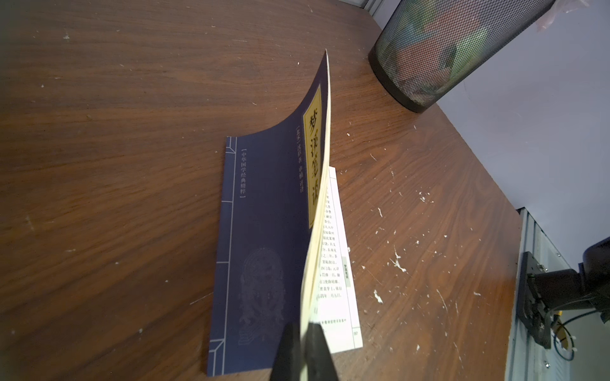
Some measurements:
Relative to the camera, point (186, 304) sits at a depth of 14.4 centimeters.
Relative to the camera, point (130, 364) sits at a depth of 12.1 centimeters.
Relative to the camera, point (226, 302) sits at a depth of 15.1 centimeters.
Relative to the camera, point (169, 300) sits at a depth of 14.0 centimeters.
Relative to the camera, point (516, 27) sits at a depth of 33.2 centimeters.
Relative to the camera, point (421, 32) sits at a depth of 37.0 centimeters.
